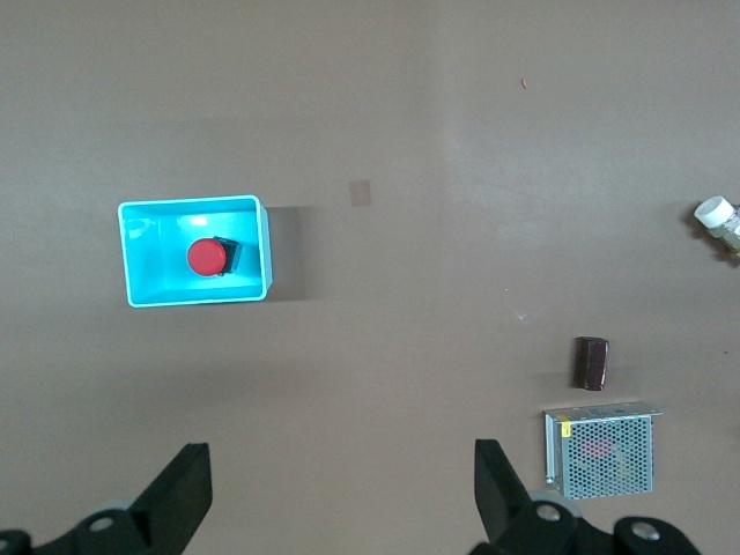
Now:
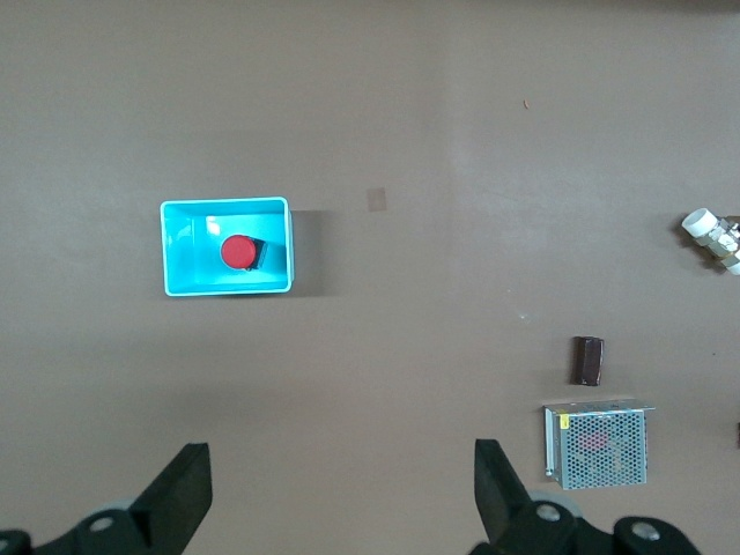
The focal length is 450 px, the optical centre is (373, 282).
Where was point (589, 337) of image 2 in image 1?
[592, 337]
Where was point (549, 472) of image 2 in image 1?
[550, 479]
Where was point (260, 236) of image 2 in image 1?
[233, 236]
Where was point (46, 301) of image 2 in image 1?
[2, 311]
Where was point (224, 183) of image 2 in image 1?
[192, 178]
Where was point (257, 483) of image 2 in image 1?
[240, 499]
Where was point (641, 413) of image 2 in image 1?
[648, 418]
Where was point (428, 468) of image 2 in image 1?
[421, 479]
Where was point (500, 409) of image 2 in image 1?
[497, 416]
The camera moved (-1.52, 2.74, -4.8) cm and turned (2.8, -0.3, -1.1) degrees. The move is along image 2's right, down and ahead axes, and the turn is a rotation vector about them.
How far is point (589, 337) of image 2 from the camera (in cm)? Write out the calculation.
In image 1: (592, 337)
Lens distortion: small
Without the rotation = (592, 337) rotated by (-2.8, 0.3, 1.1) degrees = (595, 364)
Disparity in y = 364 - 337 = 27 px
Pixels from centre = 364 - 282 = 82 px
Depth = (focal length * move down - pixels from centre * move ahead) / disparity = (450 * 2.74 - 82 * (-4.8)) / 27 = (1233 - (-393.6)) / 27 = 1626.6 / 27 = 60.2 cm
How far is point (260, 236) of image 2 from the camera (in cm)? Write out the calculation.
In image 1: (233, 236)
Lens distortion: small
Without the rotation = (233, 236) rotated by (-2.8, 0.3, 1.1) degrees = (237, 256)
Disparity in x = 237 - 260 = -23 px
Pixels from centre = 237 - 373 = -136 px
Depth = (focal length * move right - pixels from centre * move ahead) / disparity = (450 * (-1.52) - (-136) * (-4.8)) / (-23) = (-684 - 652.8) / (-23) = -1336.8 / (-23) = 58.1 cm
